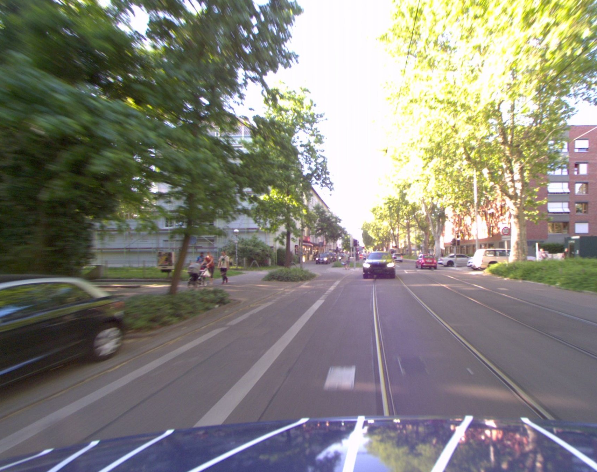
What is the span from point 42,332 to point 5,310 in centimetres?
48

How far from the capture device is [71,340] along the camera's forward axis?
17.0 feet

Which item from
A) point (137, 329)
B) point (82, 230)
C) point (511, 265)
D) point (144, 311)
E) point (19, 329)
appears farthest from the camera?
point (511, 265)

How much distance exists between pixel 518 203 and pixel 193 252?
31900 millimetres

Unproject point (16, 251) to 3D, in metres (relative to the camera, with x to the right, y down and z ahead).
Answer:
(-7.90, 0.53, 11.18)

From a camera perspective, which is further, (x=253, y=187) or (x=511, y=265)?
(x=511, y=265)

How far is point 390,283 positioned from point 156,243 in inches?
1222

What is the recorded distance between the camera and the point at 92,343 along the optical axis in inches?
216

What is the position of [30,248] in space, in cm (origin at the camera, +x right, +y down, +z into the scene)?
(-793, 47, 1173)

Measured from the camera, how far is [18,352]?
4.47 metres

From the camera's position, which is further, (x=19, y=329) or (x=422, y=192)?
(x=422, y=192)

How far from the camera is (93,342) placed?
18.3 feet

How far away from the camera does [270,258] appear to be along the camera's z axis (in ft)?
109

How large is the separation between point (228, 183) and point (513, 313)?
8464 millimetres

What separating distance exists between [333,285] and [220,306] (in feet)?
24.7

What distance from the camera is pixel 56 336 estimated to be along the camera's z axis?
4.92 metres

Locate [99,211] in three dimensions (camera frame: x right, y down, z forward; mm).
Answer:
(-7239, -875, 14054)

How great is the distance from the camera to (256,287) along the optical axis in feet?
56.2

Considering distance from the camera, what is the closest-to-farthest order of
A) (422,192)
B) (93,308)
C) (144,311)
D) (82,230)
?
1. (93,308)
2. (144,311)
3. (82,230)
4. (422,192)

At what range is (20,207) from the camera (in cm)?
1181

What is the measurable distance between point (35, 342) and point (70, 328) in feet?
1.89

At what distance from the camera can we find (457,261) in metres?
32.9

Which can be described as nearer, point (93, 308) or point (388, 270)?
point (93, 308)
